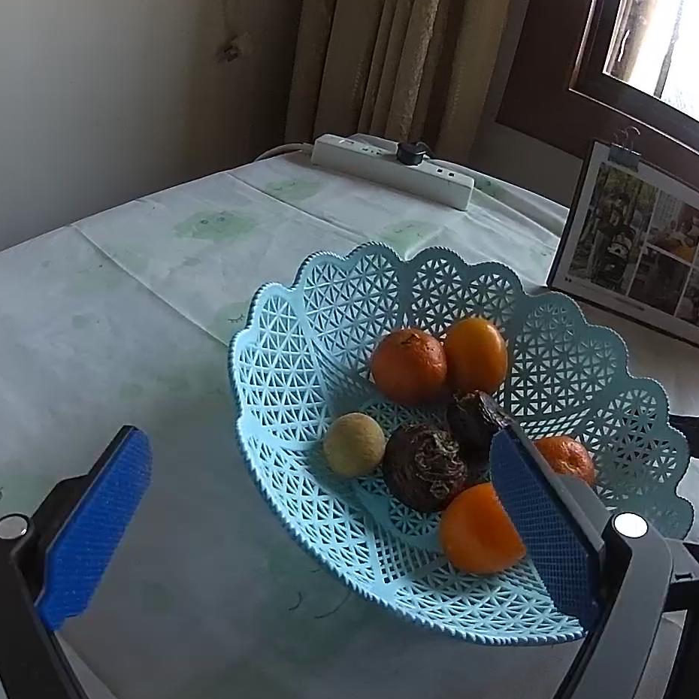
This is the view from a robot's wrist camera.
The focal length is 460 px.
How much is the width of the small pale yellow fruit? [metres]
0.028
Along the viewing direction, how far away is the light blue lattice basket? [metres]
0.231
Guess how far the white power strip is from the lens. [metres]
0.491
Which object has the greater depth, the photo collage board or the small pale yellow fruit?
photo collage board
